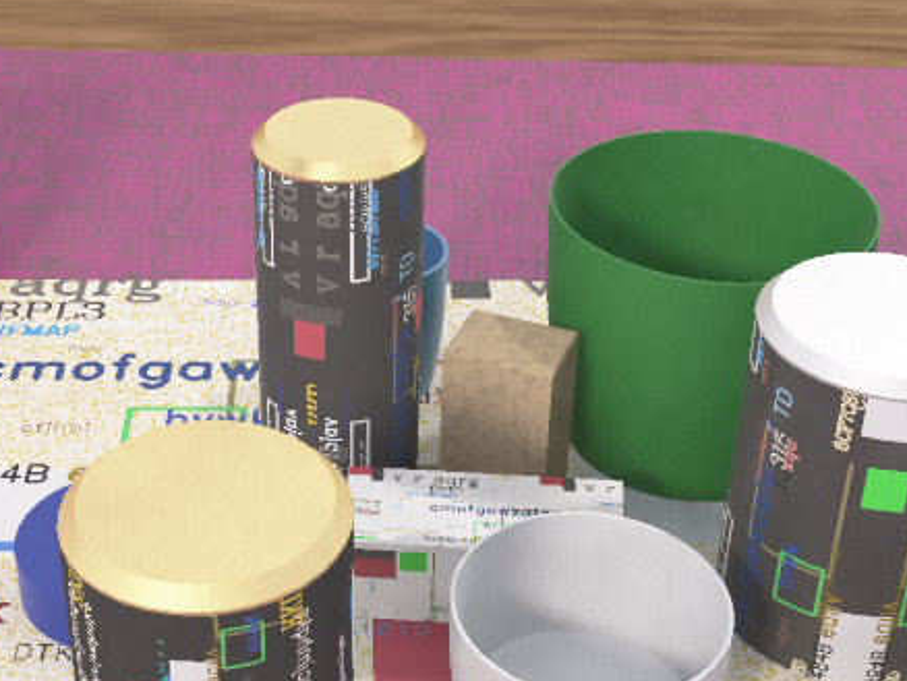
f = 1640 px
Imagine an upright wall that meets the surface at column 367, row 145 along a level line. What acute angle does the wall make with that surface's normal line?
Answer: approx. 0 degrees
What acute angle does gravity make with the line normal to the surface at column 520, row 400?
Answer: approx. 90 degrees
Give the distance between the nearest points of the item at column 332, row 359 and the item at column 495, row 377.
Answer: approx. 1.0 cm
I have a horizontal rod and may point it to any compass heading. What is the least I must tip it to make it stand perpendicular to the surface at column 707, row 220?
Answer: approx. 4 degrees
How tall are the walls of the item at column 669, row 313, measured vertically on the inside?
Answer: approx. 8.8 cm
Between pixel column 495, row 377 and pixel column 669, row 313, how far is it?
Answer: approx. 5.7 cm
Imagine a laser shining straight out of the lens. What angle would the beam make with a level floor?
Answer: approx. 33 degrees
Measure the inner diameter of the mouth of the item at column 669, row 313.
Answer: approx. 10.6 cm
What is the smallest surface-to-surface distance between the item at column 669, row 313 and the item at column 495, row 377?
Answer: approx. 0.6 cm
